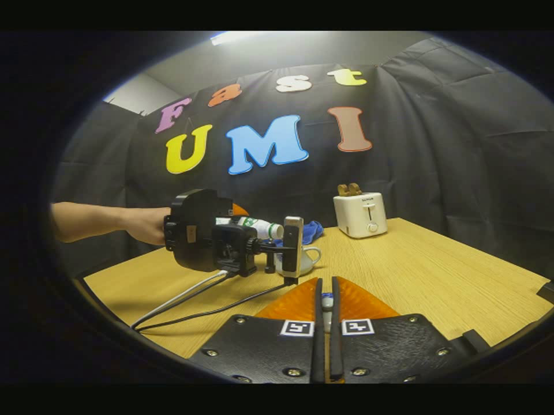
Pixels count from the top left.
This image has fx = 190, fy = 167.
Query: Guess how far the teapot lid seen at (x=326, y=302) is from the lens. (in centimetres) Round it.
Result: 10 cm
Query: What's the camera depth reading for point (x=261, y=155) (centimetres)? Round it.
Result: 78 cm
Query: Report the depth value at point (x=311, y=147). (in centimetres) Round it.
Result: 72 cm
